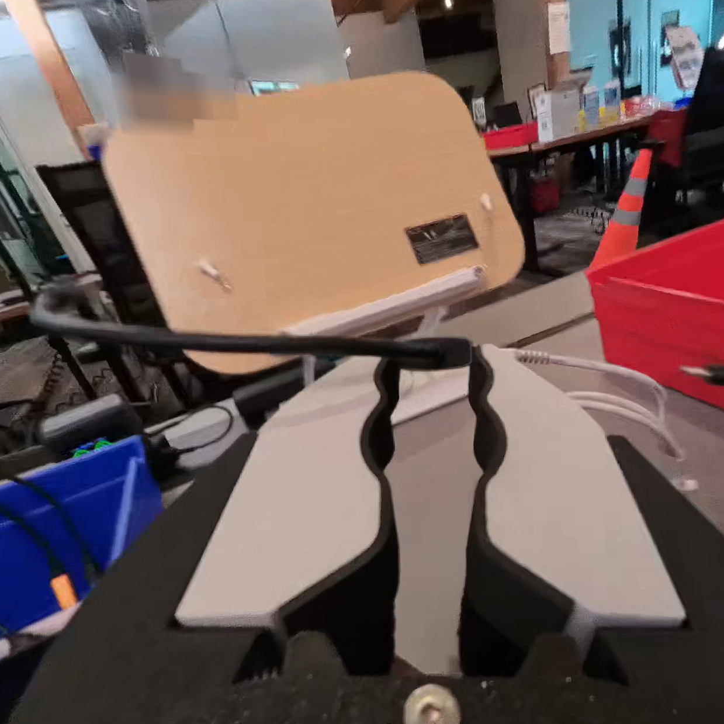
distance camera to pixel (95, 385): 301 cm
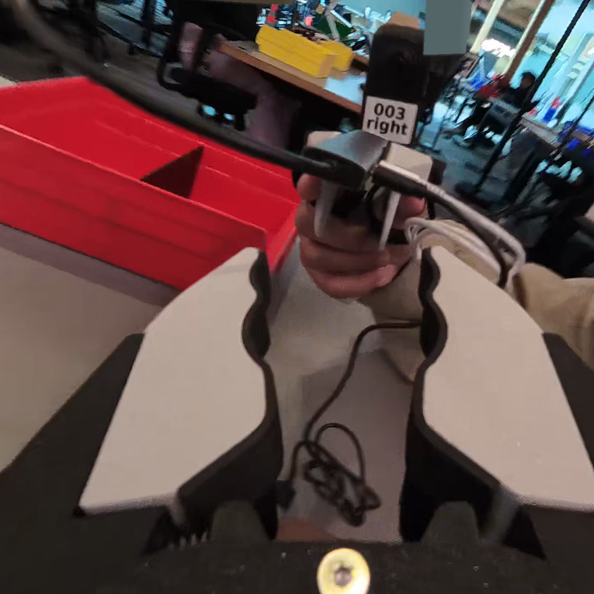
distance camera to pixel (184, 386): 8 cm
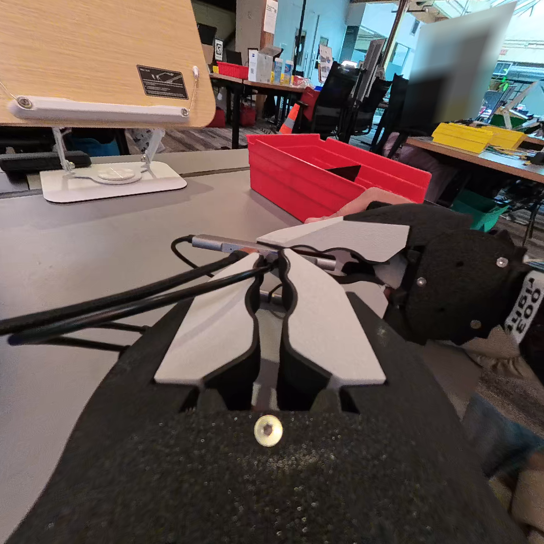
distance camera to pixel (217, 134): 370 cm
